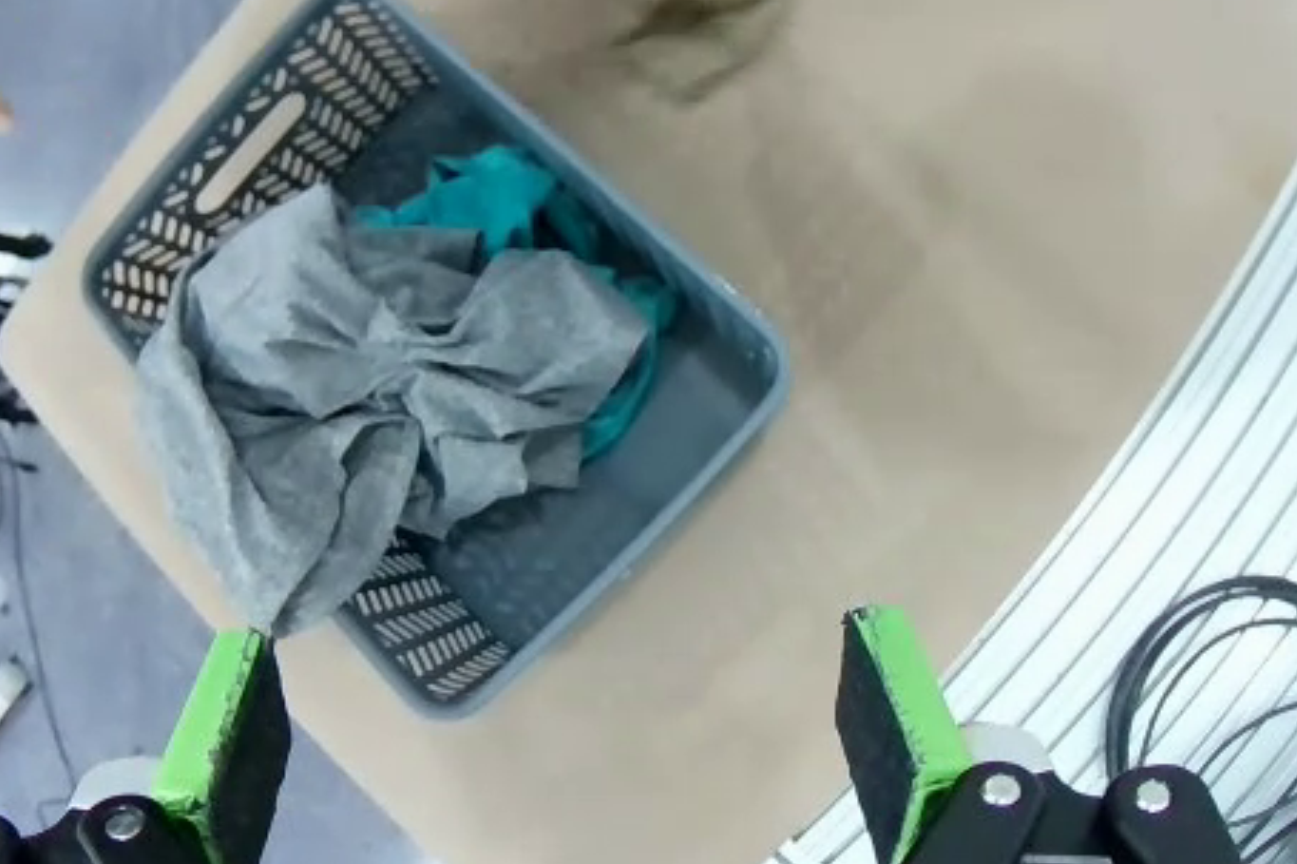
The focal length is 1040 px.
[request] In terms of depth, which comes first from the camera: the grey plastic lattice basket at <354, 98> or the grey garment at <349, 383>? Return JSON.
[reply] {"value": "grey garment"}
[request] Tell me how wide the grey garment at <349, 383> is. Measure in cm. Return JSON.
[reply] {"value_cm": 21.6}
